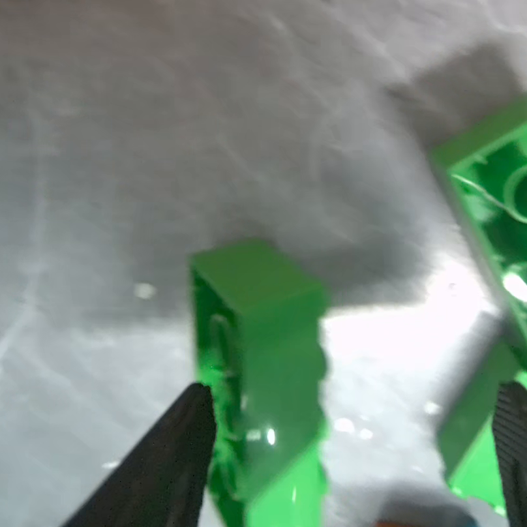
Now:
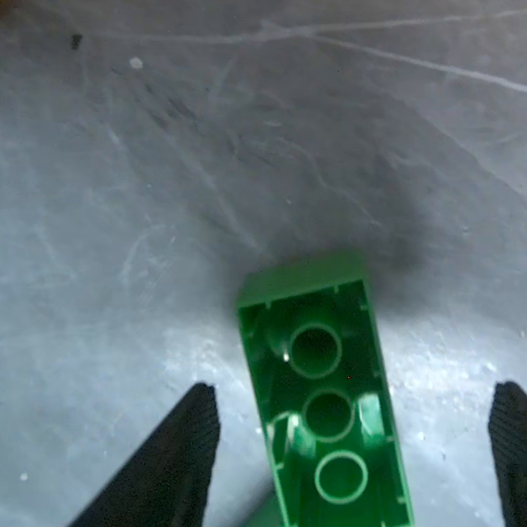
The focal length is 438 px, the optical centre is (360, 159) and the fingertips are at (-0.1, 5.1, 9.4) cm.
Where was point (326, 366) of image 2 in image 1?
out of view
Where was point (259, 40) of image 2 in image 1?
out of view
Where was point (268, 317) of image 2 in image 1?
[483, 172]
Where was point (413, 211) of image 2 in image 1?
out of view
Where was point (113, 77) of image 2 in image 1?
out of view
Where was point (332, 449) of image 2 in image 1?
out of view
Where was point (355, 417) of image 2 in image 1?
out of view
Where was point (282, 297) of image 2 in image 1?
[495, 145]
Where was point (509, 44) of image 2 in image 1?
out of view
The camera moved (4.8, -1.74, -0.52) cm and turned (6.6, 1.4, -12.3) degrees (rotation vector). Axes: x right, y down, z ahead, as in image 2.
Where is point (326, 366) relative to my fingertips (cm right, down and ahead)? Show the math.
Match in image 1: out of view, so can't triangulate
Depth ≈ 10.7 cm
Right of the camera ≈ -0.8 cm
Down from the camera ≈ 4.7 cm
From the fingertips = (right, down, depth) - fingertips = (-0.8, 4.7, 10.7) - (-0.1, 5.1, 9.4) = (-0.7, -0.4, 1.3) cm
Is that point where the fingertips would close? maybe
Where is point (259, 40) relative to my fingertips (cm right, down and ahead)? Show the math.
Match in image 1: out of view, so can't triangulate
Depth ≈ 11.6 cm
Right of the camera ≈ -2.7 cm
Down from the camera ≈ -3.0 cm
From the fingertips = (right, down, depth) - fingertips = (-2.7, -3.0, 11.6) - (-0.1, 5.1, 9.4) = (-2.6, -8.1, 2.2) cm
Is that point where the fingertips would close? no
